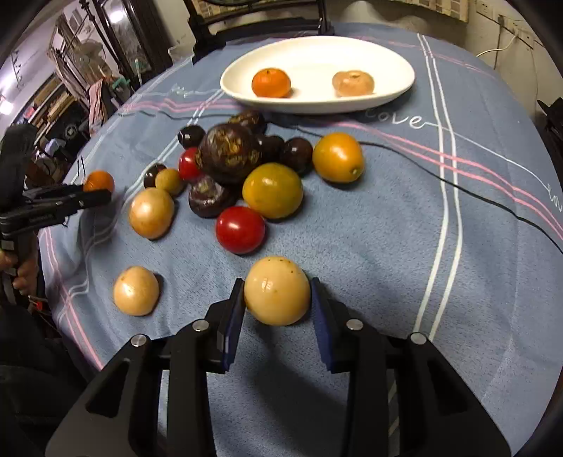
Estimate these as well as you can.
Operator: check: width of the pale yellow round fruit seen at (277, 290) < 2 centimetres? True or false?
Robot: False.
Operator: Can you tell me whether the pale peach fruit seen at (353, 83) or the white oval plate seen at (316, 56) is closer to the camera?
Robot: The pale peach fruit.
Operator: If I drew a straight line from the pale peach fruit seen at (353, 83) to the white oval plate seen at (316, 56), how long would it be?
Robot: 16.6 centimetres.
